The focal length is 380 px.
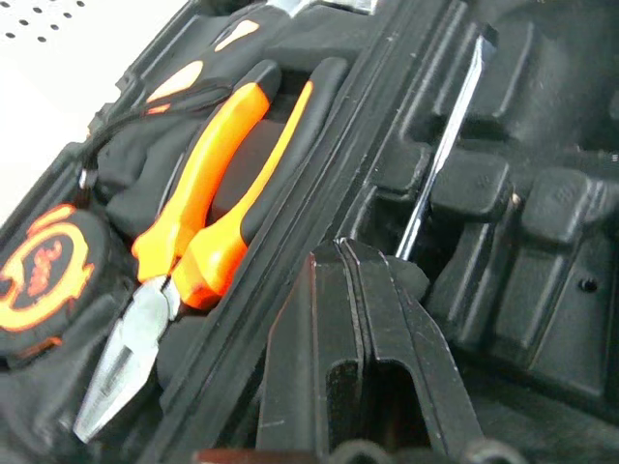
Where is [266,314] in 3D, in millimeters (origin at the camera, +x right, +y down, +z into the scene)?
(-11, 22, 100)

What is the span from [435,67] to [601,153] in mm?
56

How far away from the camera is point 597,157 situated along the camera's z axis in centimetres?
10.0

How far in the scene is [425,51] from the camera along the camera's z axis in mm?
127

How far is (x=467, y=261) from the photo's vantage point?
9.6 centimetres

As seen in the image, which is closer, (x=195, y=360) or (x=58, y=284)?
(x=195, y=360)

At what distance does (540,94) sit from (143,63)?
0.183 meters

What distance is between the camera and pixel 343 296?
0.224ft

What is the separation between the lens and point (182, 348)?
0.109 metres

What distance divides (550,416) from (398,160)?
7.6 cm

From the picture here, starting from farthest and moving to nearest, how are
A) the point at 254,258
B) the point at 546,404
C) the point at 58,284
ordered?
the point at 58,284 > the point at 254,258 > the point at 546,404

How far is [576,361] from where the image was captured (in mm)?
82

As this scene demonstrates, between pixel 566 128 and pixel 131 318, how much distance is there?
0.146 meters

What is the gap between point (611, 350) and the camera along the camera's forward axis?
7.9 centimetres

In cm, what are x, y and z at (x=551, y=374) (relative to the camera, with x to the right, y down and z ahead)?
(5.4, 3.2, 8.3)

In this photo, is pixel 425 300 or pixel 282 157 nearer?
pixel 425 300

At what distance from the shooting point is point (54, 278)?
14.0 centimetres

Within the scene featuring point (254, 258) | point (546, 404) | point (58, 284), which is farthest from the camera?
point (58, 284)

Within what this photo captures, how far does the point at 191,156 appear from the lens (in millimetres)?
143

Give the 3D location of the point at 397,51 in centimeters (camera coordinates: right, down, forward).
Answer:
(3.1, -6.3, 13.0)

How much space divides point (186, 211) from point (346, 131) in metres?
0.062

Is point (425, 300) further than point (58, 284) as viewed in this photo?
No

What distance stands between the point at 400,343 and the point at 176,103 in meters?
0.147
